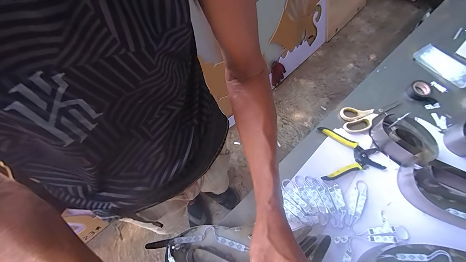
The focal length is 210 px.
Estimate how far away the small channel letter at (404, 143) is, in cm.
51.9
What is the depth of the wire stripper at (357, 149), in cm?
52.5
